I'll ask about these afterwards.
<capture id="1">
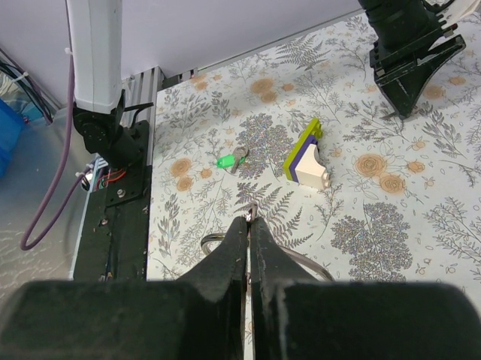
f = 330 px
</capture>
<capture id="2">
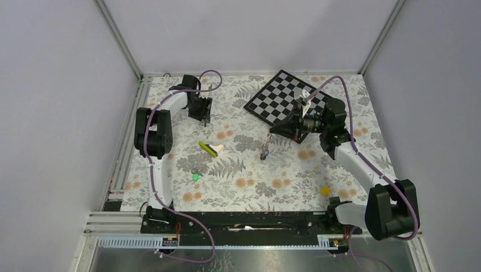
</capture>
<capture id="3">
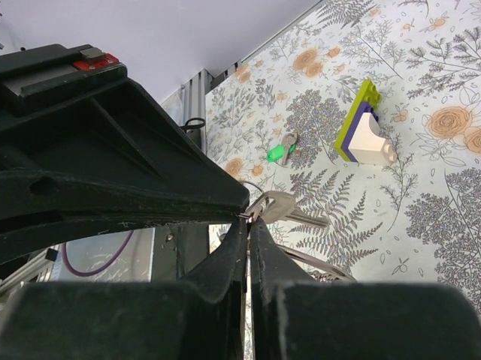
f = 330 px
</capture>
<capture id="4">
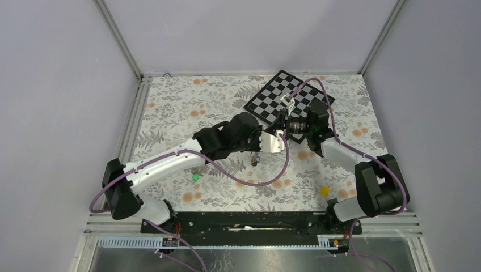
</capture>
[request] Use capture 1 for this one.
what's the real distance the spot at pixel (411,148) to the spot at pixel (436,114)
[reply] About 7.0 centimeters
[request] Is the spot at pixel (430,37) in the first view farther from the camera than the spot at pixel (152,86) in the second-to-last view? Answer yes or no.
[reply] No
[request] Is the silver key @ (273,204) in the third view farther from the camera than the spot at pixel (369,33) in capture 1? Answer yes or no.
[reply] No
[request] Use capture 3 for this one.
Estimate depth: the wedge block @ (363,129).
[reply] About 35.1 centimeters
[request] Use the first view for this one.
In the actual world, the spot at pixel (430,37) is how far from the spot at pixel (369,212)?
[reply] About 21.4 centimeters
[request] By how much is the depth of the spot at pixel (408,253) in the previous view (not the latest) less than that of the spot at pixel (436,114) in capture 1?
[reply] 15.5 centimeters
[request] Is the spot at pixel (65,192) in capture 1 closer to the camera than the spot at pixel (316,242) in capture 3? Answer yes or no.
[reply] No
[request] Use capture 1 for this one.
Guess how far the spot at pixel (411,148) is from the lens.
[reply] About 42.7 centimeters
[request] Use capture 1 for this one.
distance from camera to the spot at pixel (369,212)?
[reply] About 39.2 centimeters
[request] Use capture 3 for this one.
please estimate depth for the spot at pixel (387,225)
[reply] About 31.6 centimeters
